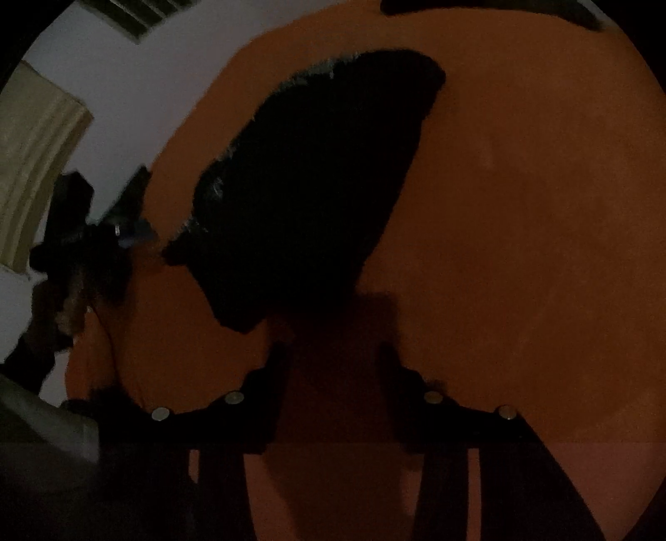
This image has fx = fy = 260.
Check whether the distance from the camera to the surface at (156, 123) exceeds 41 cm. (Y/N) Y
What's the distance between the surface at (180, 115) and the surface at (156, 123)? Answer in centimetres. about 10.1 cm
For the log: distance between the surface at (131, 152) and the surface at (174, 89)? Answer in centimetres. about 29.3 cm
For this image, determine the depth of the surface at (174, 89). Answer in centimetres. about 63.3 cm
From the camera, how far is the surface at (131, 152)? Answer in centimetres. about 65.2 cm
